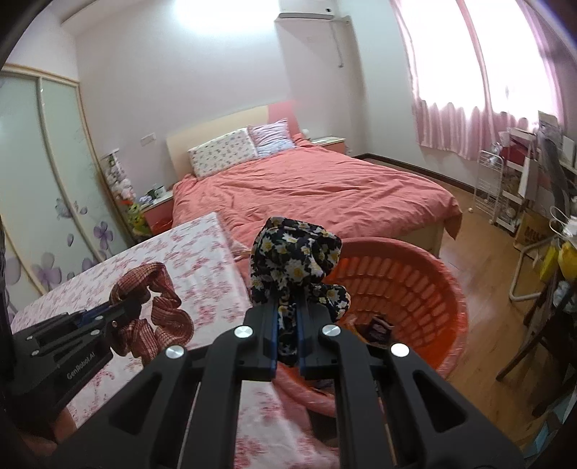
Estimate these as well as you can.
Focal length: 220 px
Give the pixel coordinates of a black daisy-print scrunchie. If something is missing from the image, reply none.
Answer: (294, 252)
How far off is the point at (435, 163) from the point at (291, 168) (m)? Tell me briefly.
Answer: I'd say 1.75 m.
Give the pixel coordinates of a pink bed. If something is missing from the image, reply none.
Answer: (306, 191)
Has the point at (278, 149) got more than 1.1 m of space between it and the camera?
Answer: Yep
